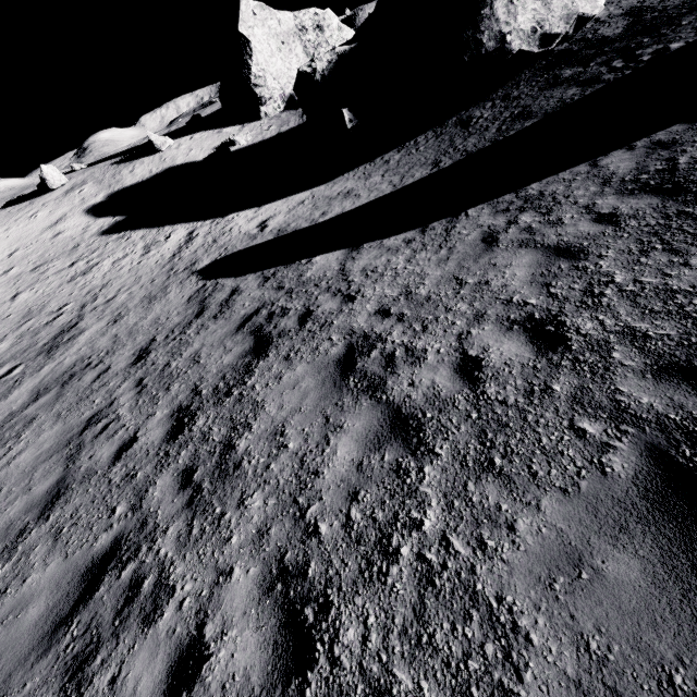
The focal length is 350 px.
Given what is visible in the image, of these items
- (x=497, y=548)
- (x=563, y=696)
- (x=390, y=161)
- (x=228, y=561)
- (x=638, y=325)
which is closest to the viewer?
(x=563, y=696)

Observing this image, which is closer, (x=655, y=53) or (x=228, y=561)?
(x=228, y=561)

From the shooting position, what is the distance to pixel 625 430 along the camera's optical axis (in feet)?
10.0

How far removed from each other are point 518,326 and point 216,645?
4.80 metres

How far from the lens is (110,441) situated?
639 centimetres

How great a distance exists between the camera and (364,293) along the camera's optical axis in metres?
7.44

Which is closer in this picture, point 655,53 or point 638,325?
point 638,325

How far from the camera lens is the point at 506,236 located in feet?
22.8

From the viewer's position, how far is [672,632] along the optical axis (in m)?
2.03

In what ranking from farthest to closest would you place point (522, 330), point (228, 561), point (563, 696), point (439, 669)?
point (522, 330) → point (228, 561) → point (439, 669) → point (563, 696)

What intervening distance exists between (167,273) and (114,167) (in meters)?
23.9

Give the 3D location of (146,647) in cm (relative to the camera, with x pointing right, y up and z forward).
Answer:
(-186, -275, 321)

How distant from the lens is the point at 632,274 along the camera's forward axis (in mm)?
4621

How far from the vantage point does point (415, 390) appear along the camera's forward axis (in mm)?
4535

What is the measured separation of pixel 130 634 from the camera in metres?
3.36

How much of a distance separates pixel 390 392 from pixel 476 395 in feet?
3.65

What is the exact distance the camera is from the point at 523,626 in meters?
2.33

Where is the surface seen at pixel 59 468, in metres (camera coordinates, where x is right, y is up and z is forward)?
(-5.20, -2.16, 6.27)

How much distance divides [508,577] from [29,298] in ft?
71.5

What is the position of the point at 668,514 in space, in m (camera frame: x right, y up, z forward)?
(2.26, -1.18, 2.47)

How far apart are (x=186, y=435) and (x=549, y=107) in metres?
15.3

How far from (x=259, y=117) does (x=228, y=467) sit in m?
35.0

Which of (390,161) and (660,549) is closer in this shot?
(660,549)
